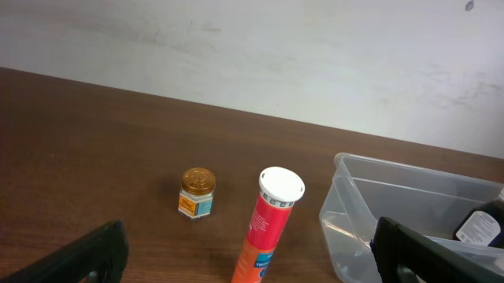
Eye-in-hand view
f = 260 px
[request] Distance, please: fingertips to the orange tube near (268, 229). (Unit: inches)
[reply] Approximately 3.7 inches.
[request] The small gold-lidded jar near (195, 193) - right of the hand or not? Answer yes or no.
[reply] no
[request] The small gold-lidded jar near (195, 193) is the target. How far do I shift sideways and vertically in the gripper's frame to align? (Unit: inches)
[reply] The gripper should go 2.5 inches left and 4.3 inches down.
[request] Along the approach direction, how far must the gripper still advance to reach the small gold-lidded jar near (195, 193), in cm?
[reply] Something like 16.6 centimeters.
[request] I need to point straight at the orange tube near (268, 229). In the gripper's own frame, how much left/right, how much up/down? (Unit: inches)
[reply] The sideways and vertical offset from the gripper's axis to the orange tube near (268, 229) is 0.5 inches right and 2.6 inches down.
